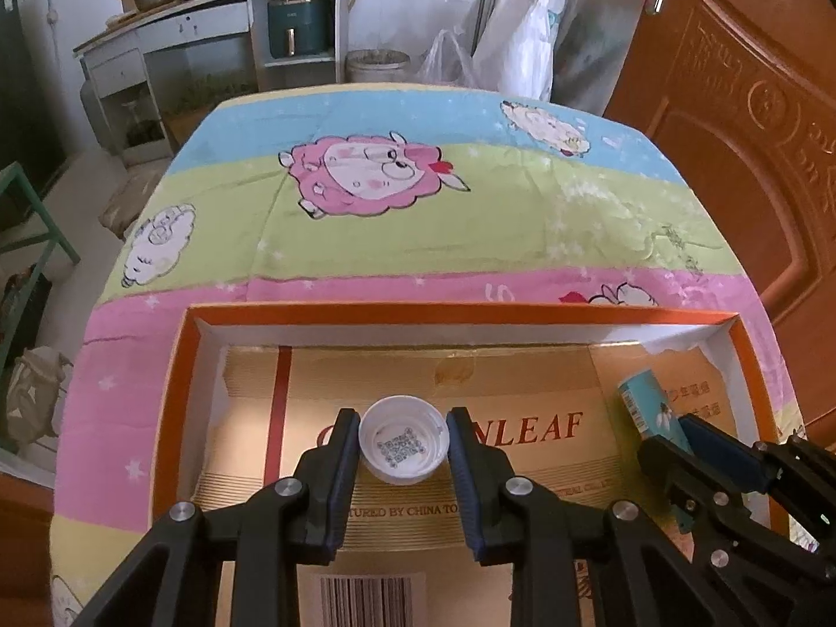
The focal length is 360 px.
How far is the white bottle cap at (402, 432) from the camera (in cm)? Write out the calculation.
Physical size ≈ 3.1 cm
Opposite edges: (394, 395), (415, 484)
Size in the image = √((415 - 394)² + (484 - 395)²) = 91 px
Depth = focal length × physical size / size in the image = 360 × 3.1 / 91 = 12.3 cm
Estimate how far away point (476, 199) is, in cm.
22.2
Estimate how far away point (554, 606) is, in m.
0.04
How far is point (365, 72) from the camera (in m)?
1.21
